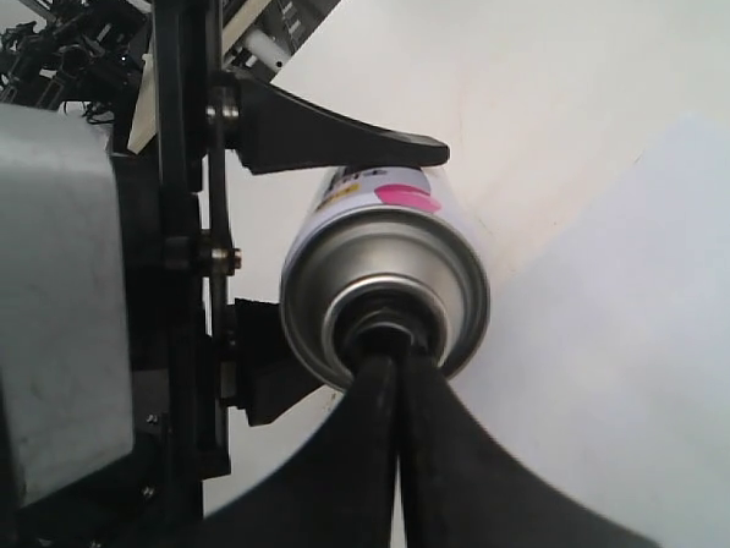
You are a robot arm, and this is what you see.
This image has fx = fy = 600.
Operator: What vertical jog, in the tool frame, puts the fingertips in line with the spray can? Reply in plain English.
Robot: Shift 2.4 cm up to line up.
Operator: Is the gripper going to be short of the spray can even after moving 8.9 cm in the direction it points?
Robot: nope
